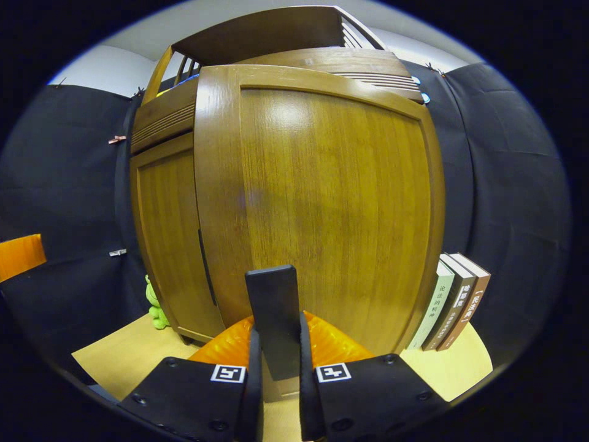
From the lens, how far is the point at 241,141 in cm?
12.7

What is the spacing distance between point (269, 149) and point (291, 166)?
0.85 inches

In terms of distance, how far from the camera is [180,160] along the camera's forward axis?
282 millimetres

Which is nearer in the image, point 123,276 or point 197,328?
point 197,328

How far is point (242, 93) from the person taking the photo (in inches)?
4.74

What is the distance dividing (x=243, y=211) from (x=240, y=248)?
1.23 inches

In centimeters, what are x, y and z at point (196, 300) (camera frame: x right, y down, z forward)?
(-19.5, 18.3, 33.3)

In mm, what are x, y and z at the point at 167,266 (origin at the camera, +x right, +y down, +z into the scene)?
(-257, 105, 332)

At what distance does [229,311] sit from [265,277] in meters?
0.069

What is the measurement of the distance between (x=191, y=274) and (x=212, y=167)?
0.286 meters

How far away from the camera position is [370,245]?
0.174 meters

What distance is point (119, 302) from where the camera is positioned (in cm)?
66.9

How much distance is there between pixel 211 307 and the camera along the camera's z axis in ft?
1.070

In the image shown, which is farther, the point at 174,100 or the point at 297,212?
the point at 174,100

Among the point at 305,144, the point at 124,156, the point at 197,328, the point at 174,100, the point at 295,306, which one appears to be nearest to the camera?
the point at 295,306

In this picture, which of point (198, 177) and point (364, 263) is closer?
point (198, 177)

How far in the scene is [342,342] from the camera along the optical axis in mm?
88

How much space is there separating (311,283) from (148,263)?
0.383 meters

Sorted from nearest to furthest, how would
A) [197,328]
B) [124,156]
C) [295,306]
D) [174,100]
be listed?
[295,306], [174,100], [197,328], [124,156]

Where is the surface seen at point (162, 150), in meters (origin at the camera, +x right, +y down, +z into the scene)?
(-0.239, -0.152, 0.283)

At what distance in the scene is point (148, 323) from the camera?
511mm

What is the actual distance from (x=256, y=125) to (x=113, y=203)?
3.244 ft

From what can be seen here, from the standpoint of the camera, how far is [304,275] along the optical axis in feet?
0.528
